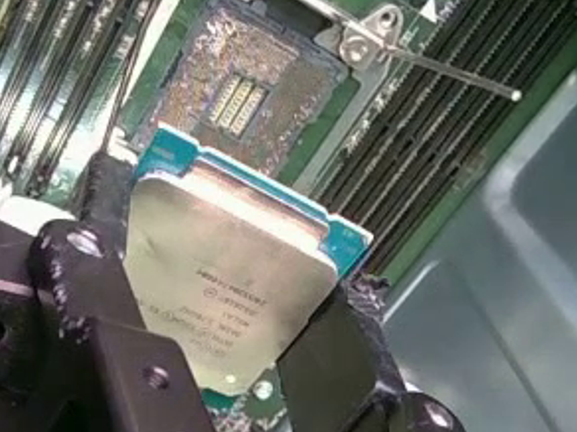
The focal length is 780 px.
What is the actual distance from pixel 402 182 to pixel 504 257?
44mm

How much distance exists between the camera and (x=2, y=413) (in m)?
0.101

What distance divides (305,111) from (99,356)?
196 mm

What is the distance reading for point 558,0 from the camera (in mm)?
266

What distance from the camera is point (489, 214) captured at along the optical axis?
0.935 ft

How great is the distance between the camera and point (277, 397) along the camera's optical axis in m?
0.327

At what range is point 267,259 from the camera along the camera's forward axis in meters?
0.145

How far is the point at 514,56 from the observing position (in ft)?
0.897

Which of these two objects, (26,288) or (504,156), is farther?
(504,156)

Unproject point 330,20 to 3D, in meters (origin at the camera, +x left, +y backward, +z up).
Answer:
(-0.012, -0.259, 0.061)

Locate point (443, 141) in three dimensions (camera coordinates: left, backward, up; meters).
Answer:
(-0.052, -0.282, 0.025)

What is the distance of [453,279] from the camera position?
283 mm

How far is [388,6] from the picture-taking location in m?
0.261

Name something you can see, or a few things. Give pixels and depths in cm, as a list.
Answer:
- cpu (230, 292): 14.9 cm
- thin lever rod (455, 72): 24.4 cm

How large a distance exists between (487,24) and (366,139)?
0.167ft

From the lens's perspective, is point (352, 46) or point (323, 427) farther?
point (352, 46)

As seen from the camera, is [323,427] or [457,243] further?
[457,243]
